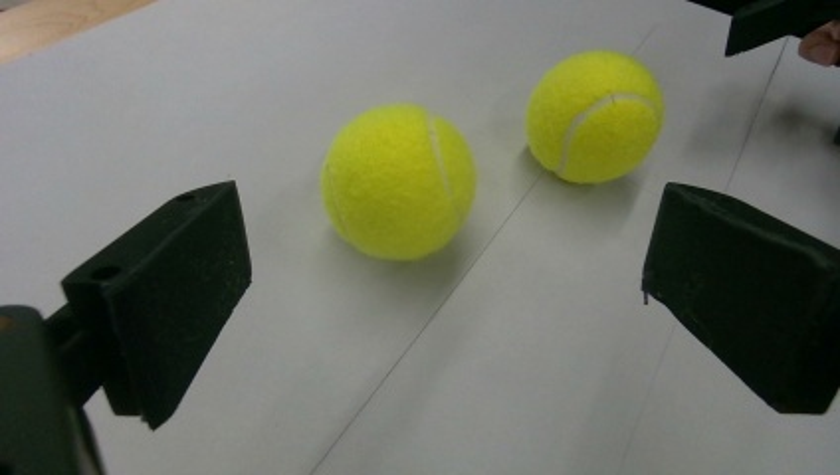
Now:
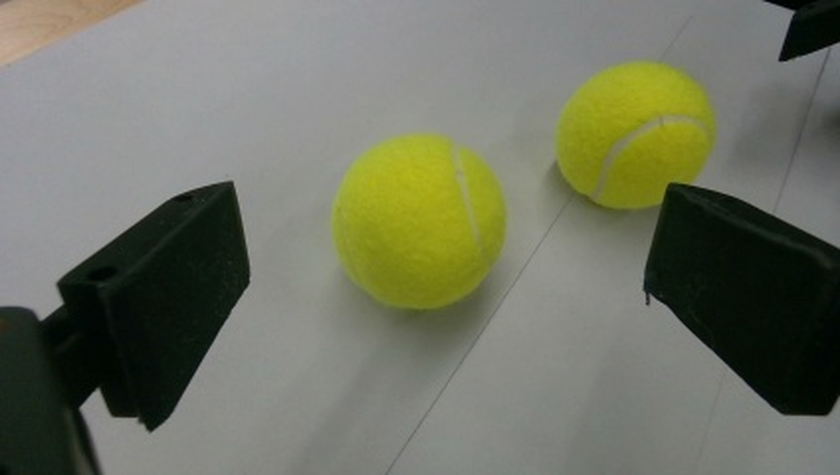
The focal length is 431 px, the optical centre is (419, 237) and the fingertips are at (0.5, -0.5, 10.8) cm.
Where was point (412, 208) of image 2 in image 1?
[390, 160]
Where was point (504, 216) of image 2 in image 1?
[472, 176]
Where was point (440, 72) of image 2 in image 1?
[424, 66]
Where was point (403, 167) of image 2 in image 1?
[383, 126]
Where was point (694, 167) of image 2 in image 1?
[644, 141]
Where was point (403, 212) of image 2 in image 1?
[382, 163]
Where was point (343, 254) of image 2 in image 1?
[331, 207]
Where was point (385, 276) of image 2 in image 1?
[366, 220]
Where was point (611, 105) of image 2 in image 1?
[570, 86]
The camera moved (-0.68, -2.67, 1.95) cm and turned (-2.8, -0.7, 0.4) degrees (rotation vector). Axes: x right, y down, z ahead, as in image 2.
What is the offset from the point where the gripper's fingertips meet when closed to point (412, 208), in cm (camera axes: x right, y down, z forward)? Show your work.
In image 1: (390, 160)
Lens distortion: small
Corrected for the turn = (390, 160) rotated by (2.8, 0.7, -0.4) degrees = (394, 138)
Shift in y = 138 − 208 = -70 px
Pixels from centre = 138 − 237 = -99 px
Depth = (focal length × move down − pixels from centre × move ahead) ÷ shift = (431 × (-2.67) − (-99) × 1.95) ÷ (-70) = (-1150.77 − (-193.05)) ÷ (-70) = -957.72 ÷ (-70) = 13.7 cm
Right of the camera = (x − centre x) × depth ÷ focal length = (412 − 419) × 13.7 ÷ 431 = -0.2 cm
Down from the camera = (y − centre y) × depth ÷ focal length = (208 − 237) × 13.7 ÷ 431 = -0.9 cm
From the fingertips = (right, down, depth) − fingertips = (-0.2, -0.9, 13.7) − (0.5, -0.5, 10.8) = (-0.7, -0.4, 2.9) cm
Between the fingers? no
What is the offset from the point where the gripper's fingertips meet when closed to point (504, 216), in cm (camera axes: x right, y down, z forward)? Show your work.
In image 1: (472, 176)
Lens distortion: small
Corrected for the turn = (472, 176) rotated by (2.8, 0.7, -0.4) degrees = (477, 154)
Shift in y = 154 − 216 = -62 px
Pixels from centre = 154 − 237 = -83 px
Depth = (focal length × move down − pixels from centre × move ahead) ÷ shift = (431 × (-2.67) − (-83) × 1.95) ÷ (-62) = (-1150.77 − (-161.85)) ÷ (-62) = -988.92 ÷ (-62) = 16.0 cm
Right of the camera = (x − centre x) × depth ÷ focal length = (504 − 419) × 16.0 ÷ 431 = 3.2 cm
Down from the camera = (y − centre y) × depth ÷ focal length = (216 − 237) × 16.0 ÷ 431 = -0.8 cm
From the fingertips = (right, down, depth) − fingertips = (3.2, -0.8, 16.0) − (0.5, -0.5, 10.8) = (2.7, -0.3, 5.2) cm
Between the fingers? no
